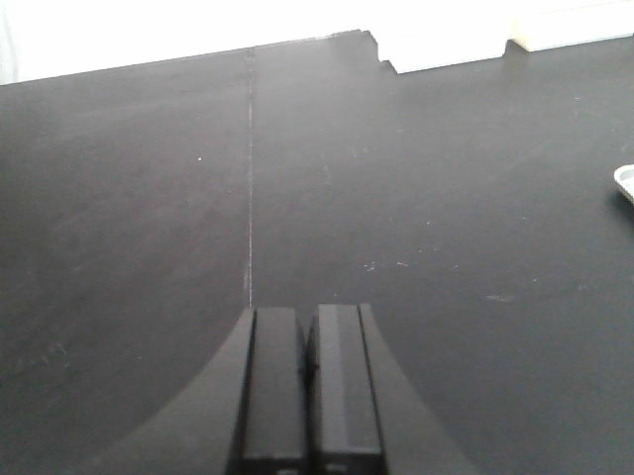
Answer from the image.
Relative to the spot at pixel x=488, y=383, the spot at pixel x=467, y=116 is further back by two hundred thirty-four millimetres.
Of the spot at pixel x=586, y=264 and the spot at pixel x=567, y=52, nearest the camera position is the spot at pixel x=586, y=264.
The range from the camera to the spot at pixel x=409, y=234 is three hundred forty-three millimetres.
In camera coordinates, the spot at pixel x=20, y=31 has a depth of seven hundred twelve millimetres.
The estimated depth of the spot at pixel x=340, y=105 from the camera is five hundred thirty-four millimetres.
